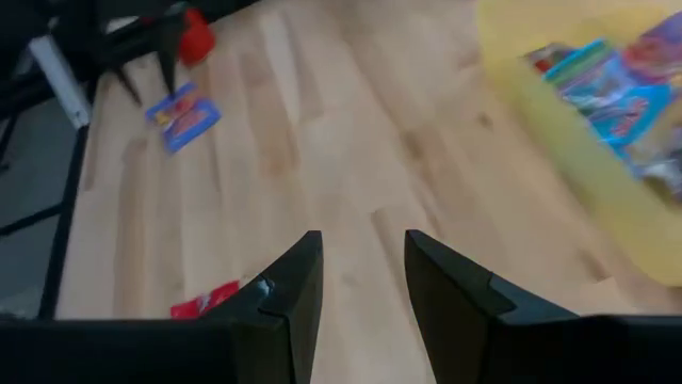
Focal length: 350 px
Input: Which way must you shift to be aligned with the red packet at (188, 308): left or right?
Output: left
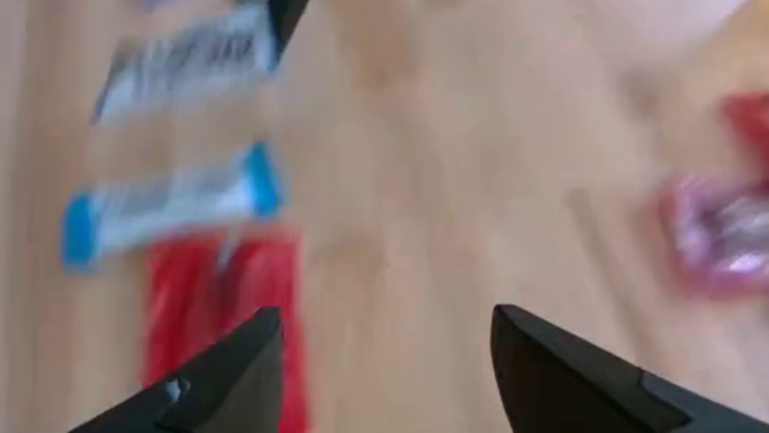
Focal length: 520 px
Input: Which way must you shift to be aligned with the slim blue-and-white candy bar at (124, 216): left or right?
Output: left
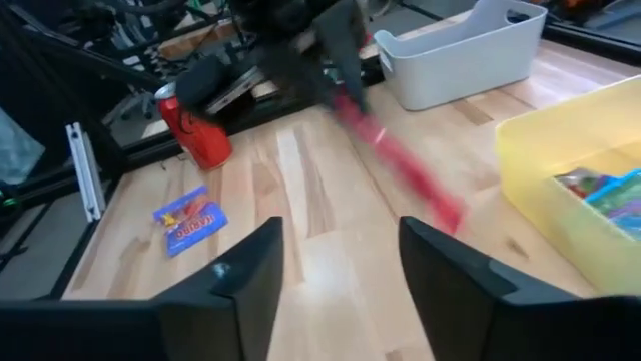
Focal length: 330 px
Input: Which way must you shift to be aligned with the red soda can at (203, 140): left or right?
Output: left
